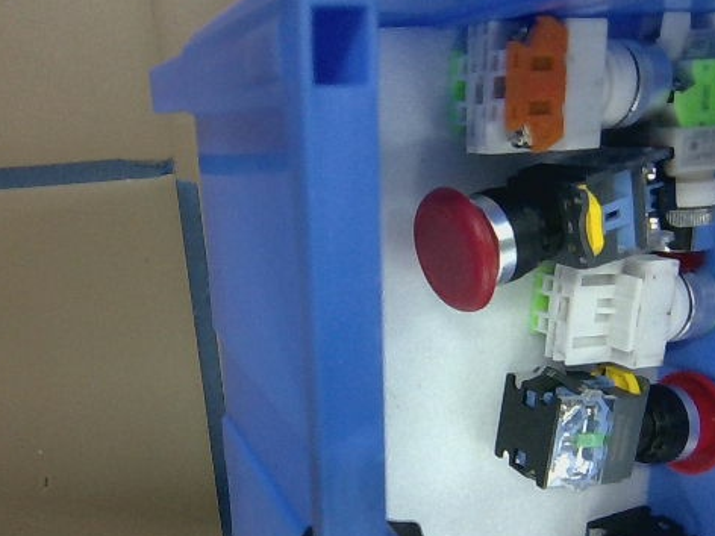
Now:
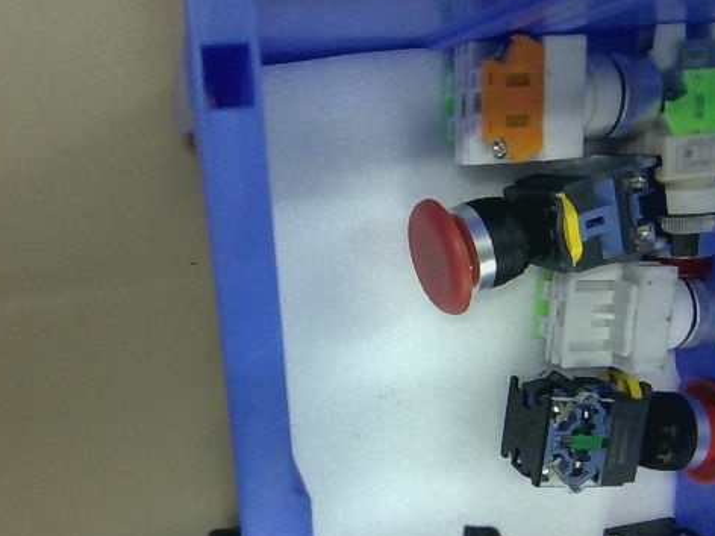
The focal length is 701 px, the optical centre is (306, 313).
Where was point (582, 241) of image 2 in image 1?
moved
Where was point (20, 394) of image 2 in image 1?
out of view
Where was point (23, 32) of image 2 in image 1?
out of view
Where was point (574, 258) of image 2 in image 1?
moved
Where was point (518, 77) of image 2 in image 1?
moved
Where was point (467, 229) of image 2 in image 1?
moved
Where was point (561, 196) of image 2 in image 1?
moved
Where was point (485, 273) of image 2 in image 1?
moved
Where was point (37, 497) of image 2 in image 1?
out of view
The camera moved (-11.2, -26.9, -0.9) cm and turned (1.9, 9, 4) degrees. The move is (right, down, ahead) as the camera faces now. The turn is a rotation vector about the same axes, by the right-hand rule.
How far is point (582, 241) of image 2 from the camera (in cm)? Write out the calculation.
Match in image 1: it moved, so can't triangulate
Depth ~ 21.7 cm
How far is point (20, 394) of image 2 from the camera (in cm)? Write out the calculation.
Match in image 1: out of view, so can't triangulate
Depth ~ 25.1 cm
